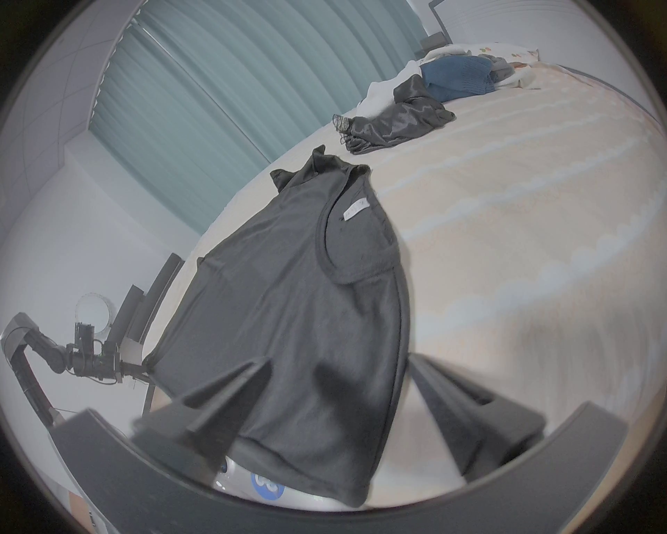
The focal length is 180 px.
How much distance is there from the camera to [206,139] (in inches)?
49.64

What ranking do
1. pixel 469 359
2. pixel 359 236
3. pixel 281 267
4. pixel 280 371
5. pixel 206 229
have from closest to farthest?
1. pixel 469 359
2. pixel 280 371
3. pixel 359 236
4. pixel 281 267
5. pixel 206 229

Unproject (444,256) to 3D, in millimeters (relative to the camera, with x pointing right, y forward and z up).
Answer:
(75, 109, 7)

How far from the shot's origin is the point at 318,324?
0.13 meters

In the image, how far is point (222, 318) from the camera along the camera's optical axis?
0.23 meters

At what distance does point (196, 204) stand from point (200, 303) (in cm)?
226.7

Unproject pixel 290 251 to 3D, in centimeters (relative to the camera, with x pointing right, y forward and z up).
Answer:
(-5.5, 22.5, 2.0)

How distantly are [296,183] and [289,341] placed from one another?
32.6 cm

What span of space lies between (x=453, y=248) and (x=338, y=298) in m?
0.09

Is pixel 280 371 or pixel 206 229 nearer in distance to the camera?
pixel 280 371

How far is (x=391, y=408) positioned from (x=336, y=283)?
9.7cm

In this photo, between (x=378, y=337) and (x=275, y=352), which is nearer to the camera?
(x=378, y=337)

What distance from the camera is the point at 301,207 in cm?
29.0

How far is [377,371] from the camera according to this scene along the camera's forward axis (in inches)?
3.58

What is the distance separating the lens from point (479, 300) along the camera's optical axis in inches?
3.21

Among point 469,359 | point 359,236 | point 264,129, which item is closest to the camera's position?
point 469,359

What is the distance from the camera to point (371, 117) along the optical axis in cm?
28.0

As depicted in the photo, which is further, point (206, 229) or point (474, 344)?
point (206, 229)

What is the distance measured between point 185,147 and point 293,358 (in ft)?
7.41

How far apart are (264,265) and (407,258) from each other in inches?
7.46

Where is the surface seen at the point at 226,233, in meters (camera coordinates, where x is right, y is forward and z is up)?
(-0.376, 0.572, 0.120)

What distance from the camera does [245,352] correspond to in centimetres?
16.1

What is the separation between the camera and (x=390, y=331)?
0.331 ft
